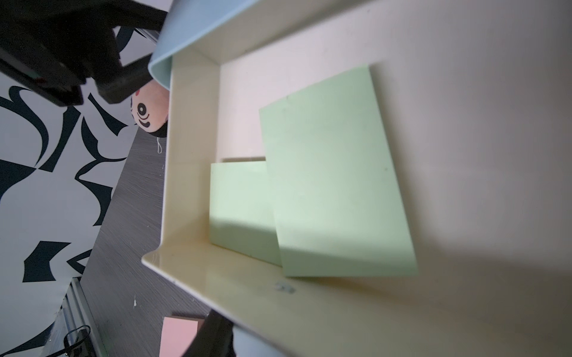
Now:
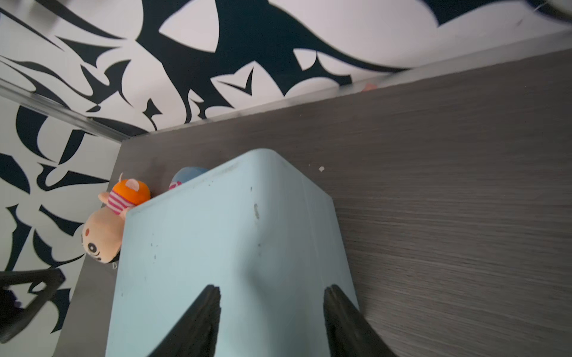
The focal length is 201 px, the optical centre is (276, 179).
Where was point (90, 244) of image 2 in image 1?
[140, 105]
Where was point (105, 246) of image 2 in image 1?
[155, 107]
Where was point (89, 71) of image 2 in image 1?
out of view
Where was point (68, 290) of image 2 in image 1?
[111, 188]
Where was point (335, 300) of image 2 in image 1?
on the gripper
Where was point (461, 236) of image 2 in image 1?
out of view
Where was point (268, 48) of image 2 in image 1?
out of view
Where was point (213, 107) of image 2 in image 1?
out of view
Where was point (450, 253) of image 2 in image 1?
out of view
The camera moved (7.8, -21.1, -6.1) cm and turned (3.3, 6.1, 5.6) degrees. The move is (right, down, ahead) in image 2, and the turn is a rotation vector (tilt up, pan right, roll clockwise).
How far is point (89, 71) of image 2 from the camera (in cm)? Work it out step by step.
Match in image 1: out of view, so can't triangulate
Estimated depth ≈ 42.5 cm
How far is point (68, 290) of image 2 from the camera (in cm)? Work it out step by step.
Match in image 1: (111, 188)
Lens distortion: small, but non-square pixels can throw off triangulation
Estimated depth ≈ 63.3 cm
